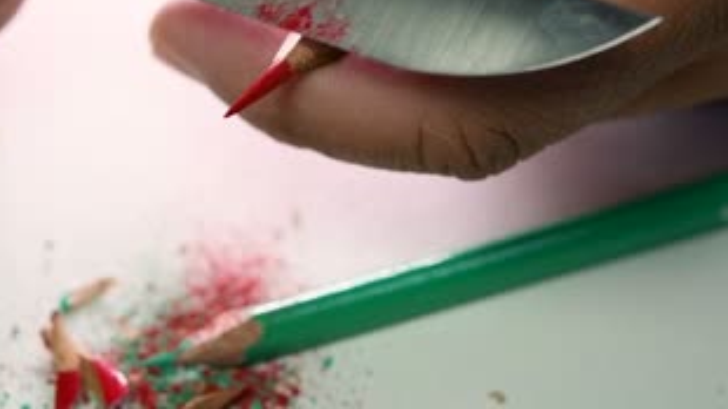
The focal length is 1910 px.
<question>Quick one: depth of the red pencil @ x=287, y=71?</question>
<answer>Around 272 mm.</answer>
